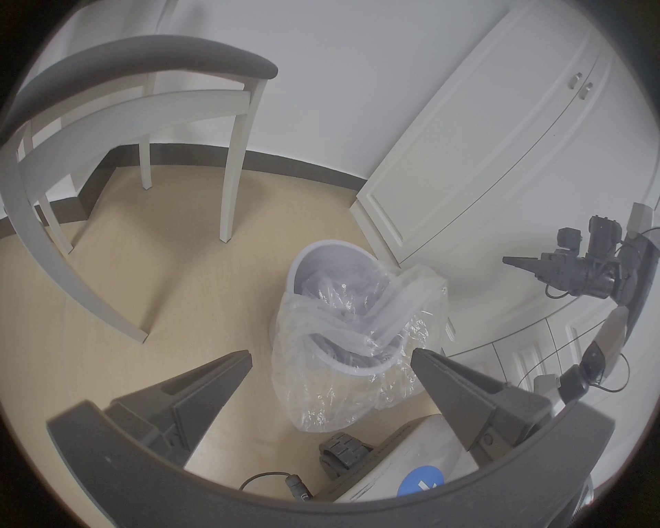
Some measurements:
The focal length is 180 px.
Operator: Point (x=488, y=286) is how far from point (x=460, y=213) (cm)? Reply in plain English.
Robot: About 24.4 cm.
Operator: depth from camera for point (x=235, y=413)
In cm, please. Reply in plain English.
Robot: Point (x=235, y=413) sits about 26.8 cm away.
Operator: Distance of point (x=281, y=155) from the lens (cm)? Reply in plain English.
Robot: Approximately 70.4 cm.
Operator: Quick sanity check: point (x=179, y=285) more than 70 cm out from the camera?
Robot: no
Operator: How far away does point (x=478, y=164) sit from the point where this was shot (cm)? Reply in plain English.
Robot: The camera is 39.7 cm from point (x=478, y=164).
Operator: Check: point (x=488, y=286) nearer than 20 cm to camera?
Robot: no
